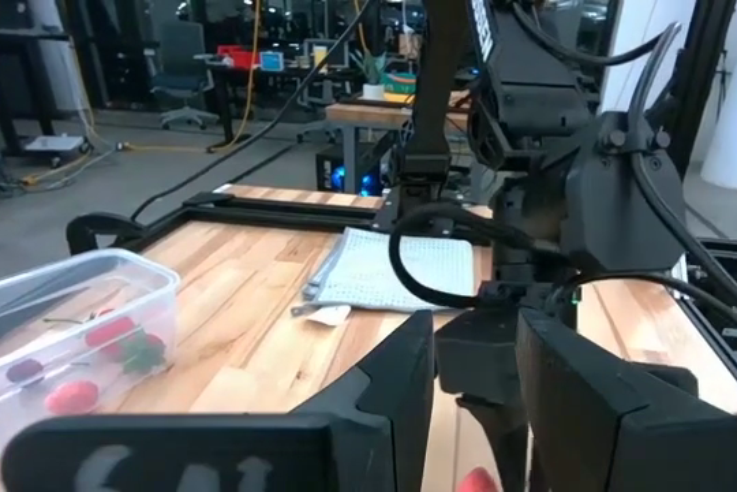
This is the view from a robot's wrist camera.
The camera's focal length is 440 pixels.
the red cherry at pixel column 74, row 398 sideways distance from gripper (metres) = left: 0.288
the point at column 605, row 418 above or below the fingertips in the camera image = below
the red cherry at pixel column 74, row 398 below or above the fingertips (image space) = below
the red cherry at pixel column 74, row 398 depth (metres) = 0.339
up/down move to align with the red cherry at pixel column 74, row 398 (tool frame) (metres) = down: 0.167
